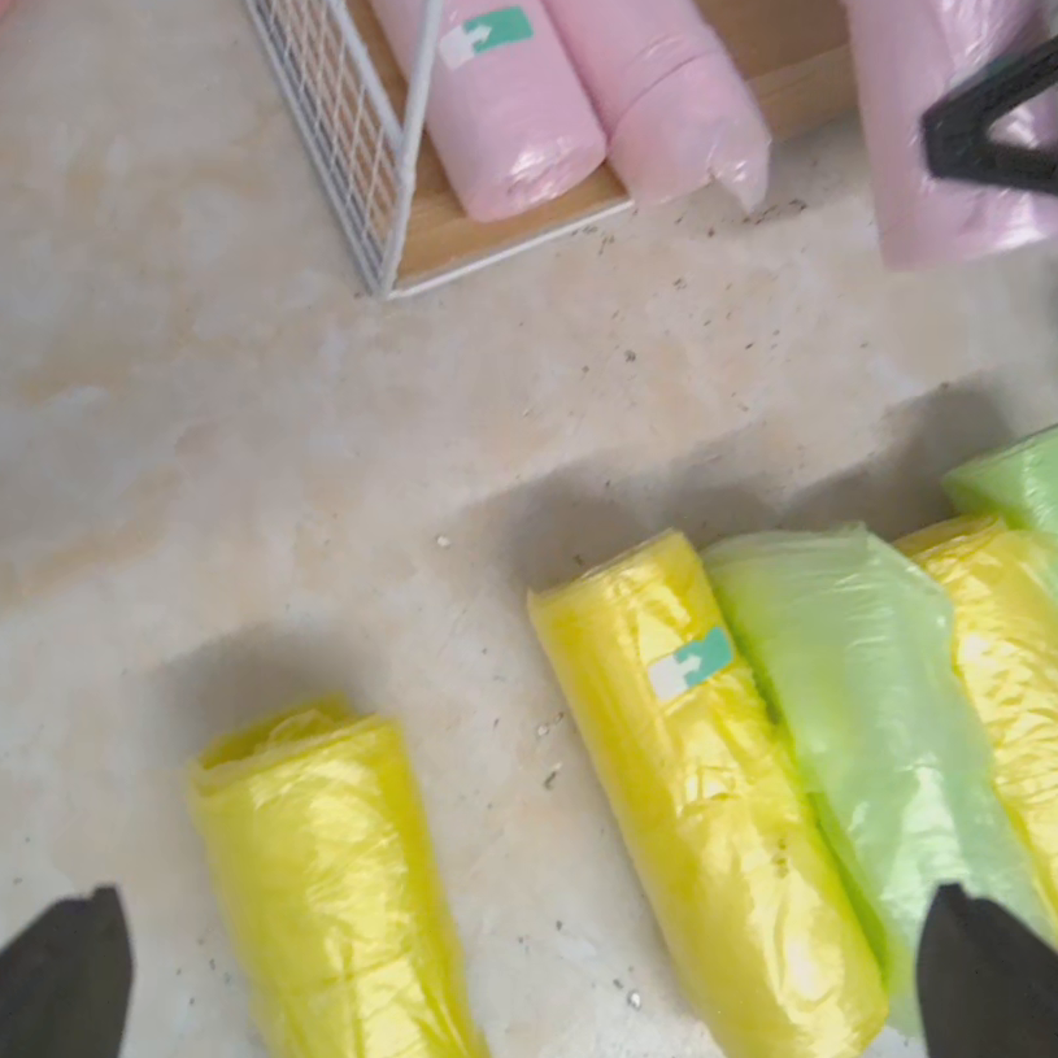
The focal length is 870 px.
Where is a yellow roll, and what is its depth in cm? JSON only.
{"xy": [758, 918], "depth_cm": 22.6}
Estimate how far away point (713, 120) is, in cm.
26.1
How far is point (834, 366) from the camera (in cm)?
32.1
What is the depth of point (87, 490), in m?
0.259
